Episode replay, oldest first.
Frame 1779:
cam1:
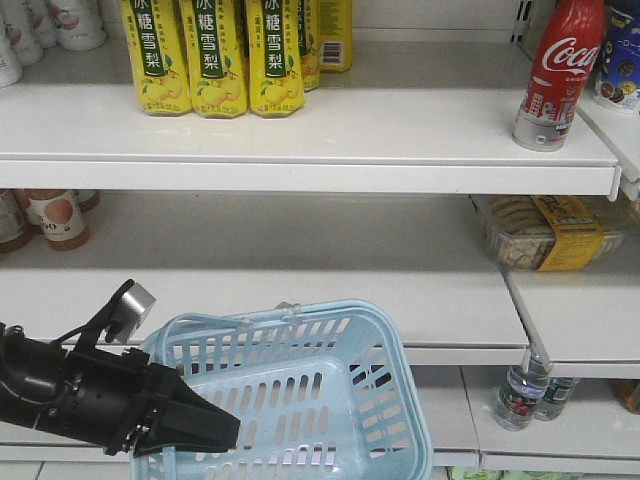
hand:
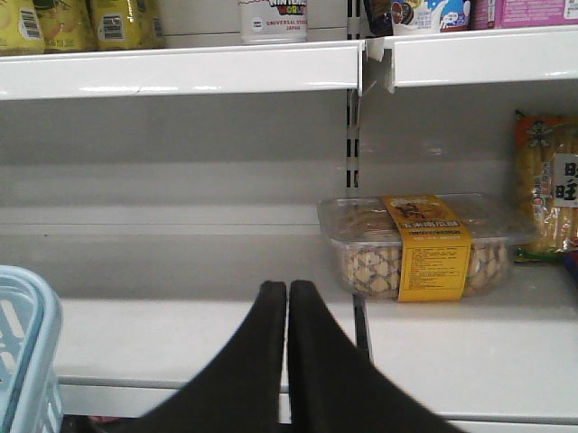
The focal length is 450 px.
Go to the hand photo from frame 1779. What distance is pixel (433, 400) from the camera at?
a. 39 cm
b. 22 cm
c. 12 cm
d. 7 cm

a.

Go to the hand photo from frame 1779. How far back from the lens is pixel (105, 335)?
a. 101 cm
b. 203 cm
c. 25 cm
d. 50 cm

d.

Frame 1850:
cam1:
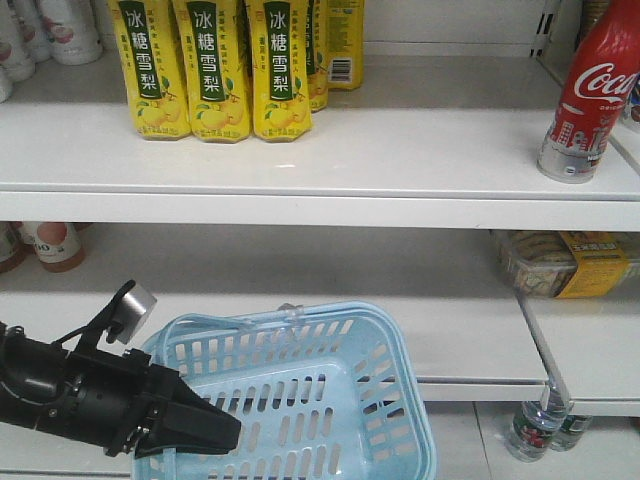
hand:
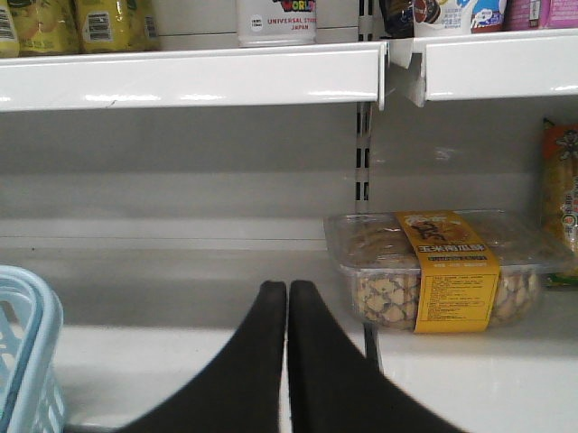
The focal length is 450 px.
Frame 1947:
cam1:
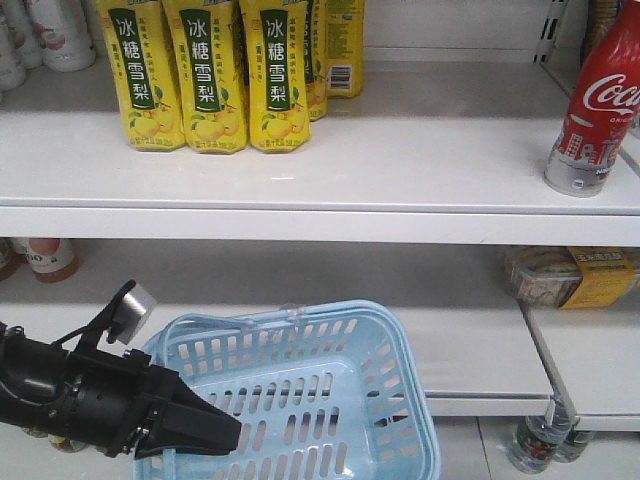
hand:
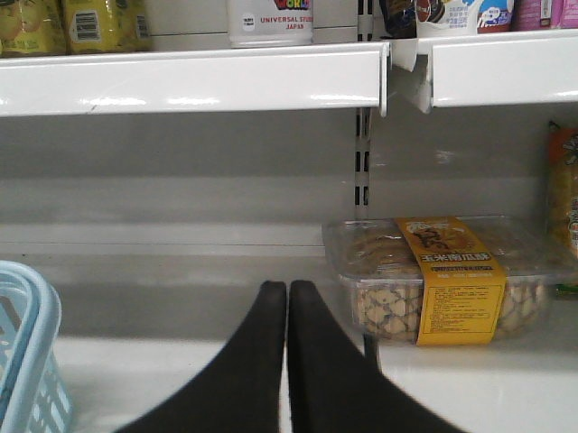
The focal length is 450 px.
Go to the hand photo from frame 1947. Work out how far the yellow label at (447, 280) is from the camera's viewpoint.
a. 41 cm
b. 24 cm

a.

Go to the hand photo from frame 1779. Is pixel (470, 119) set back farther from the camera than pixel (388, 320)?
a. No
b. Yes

b.

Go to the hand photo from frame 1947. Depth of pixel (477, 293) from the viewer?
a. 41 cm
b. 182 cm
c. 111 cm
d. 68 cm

a.

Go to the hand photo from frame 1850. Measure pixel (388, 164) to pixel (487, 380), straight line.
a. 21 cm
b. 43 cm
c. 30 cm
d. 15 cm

c.

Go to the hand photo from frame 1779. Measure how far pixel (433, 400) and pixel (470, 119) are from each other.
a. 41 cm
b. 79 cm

a.

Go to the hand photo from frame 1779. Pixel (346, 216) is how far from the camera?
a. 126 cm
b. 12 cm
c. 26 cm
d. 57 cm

d.

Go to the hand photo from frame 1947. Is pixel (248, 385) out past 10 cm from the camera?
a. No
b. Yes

a.

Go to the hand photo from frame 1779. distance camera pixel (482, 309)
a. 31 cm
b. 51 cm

b.

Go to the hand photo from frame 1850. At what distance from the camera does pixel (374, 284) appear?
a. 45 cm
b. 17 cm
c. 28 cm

a.

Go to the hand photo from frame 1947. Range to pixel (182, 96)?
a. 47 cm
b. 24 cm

b.

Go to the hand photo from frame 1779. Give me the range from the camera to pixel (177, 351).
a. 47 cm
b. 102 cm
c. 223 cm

a.

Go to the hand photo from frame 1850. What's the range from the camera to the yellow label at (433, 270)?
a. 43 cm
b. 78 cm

a.

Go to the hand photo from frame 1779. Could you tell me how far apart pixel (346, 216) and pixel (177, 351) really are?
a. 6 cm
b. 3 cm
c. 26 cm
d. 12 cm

c.

